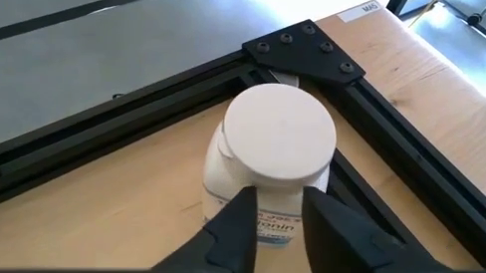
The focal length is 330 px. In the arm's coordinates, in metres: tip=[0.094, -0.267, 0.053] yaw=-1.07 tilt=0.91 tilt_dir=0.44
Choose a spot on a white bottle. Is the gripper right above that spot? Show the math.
White bottle: at (273, 141)
Going straight down, the gripper lands at: (287, 198)
Gap right in the picture ~ -0.006 m
Gap up in the picture ~ 0.015 m
Picture right, in the arm's axes = (cos(yaw), sin(yaw)) = (cos(-1.07), sin(-1.07)) = (0.480, -0.877)
Picture up, in the arm's axes = (-sin(yaw), cos(yaw)) = (0.877, 0.480)
Move = gap right * picture right + gap up * picture up = -0.006 * (0.480, -0.877) + 0.015 * (0.877, 0.480) = (0.010, 0.012) m
Goal = tip + move = (0.094, -0.267) + (0.010, 0.012) = (0.104, -0.255) m
Distance to move = sqrt(0.010**2 + 0.012**2) = 0.016 m
Lined up (within 0.02 m)? 0.016 < 0.02, so yes
